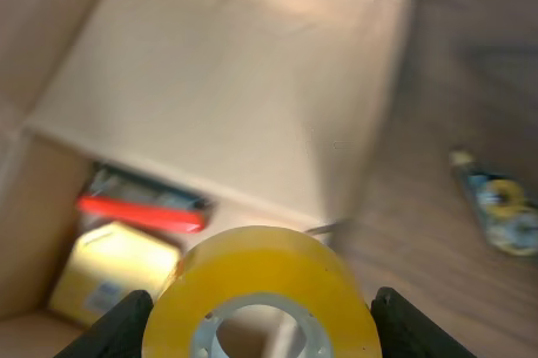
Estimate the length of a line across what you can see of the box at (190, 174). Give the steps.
Actual span ≈ 20.0 cm
Endpoints: (19, 136), (349, 210)
Span in the image = √((349 − 19)² + (210 − 136)²) = 338 px
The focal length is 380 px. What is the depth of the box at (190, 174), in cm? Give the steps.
Depth = focal length × actual span / span in the image = 380 × 20.0 / 338 = 22.5 cm
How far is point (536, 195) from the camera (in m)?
0.301
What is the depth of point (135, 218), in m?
0.303
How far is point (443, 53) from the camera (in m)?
0.321
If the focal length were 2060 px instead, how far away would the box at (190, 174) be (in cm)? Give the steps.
Depth = focal length × actual span / span in the image = 2060 × 20.0 / 338 = 121.9 cm
